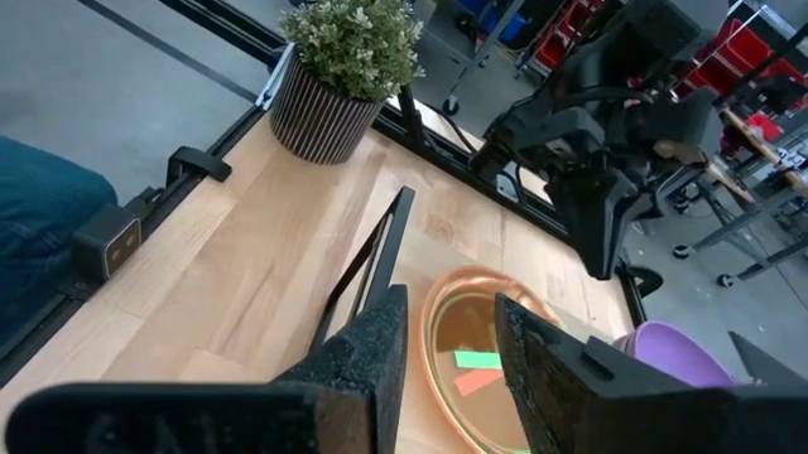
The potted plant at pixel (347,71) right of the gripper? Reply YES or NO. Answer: NO
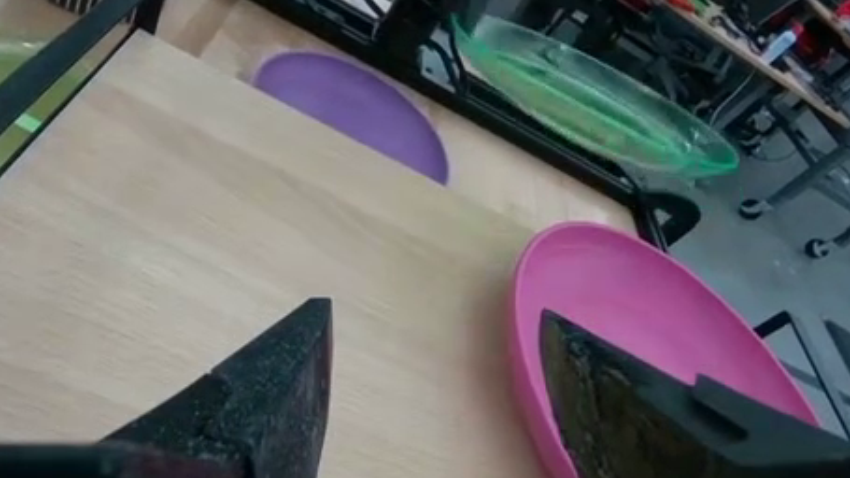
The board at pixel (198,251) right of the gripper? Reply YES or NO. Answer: NO
